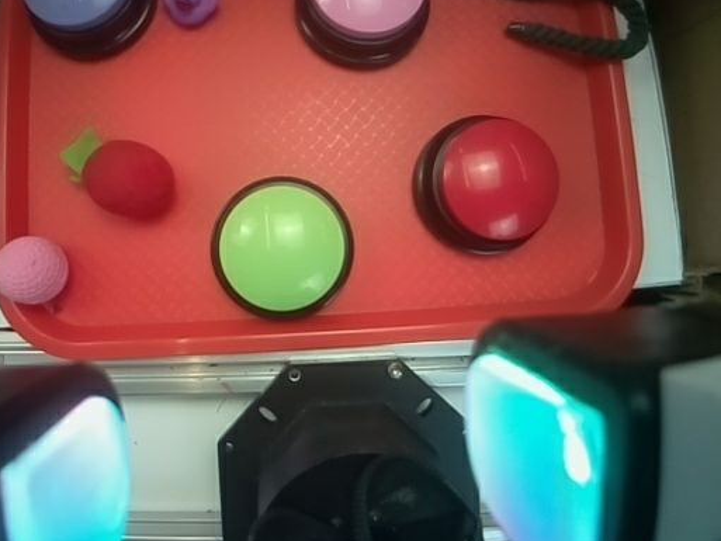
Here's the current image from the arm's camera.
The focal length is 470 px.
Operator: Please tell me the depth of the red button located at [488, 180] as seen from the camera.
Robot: 0.266 m
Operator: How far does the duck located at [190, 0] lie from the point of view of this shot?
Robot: 0.298 m
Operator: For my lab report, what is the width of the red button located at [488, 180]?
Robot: 0.073 m
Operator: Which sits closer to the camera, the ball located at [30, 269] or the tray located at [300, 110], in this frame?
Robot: The ball
